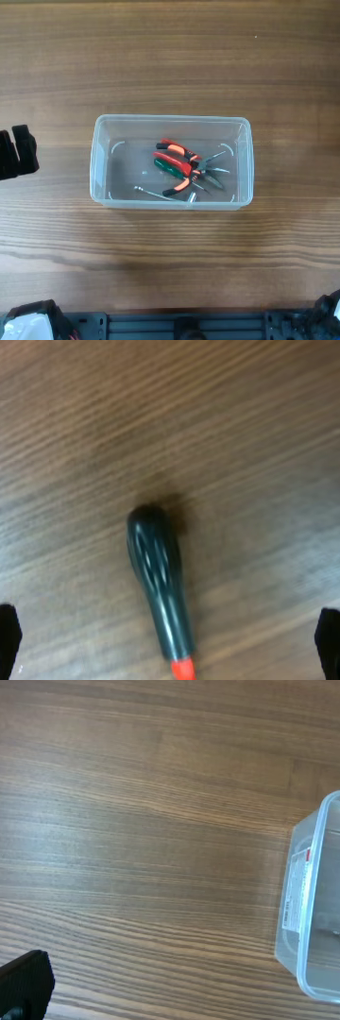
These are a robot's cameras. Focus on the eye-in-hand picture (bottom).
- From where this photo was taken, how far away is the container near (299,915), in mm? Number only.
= 276
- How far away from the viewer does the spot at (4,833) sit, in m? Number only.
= 0.366
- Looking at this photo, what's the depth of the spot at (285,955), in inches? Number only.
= 13.2
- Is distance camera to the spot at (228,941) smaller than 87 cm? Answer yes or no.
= Yes.
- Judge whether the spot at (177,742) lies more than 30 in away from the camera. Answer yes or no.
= No.
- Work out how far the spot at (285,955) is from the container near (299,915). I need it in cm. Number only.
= 8.2
